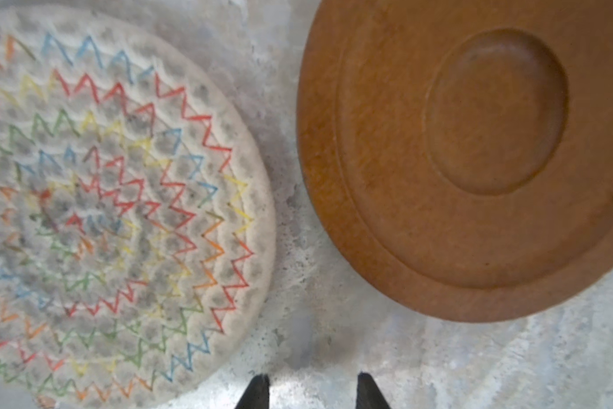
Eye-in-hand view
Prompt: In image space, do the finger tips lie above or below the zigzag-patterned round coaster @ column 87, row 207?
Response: below

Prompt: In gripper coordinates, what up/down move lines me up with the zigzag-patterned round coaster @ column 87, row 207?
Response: 5.3 cm up

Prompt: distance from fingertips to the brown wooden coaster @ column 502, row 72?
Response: 10.5 cm

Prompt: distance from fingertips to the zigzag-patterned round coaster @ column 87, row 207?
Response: 8.3 cm

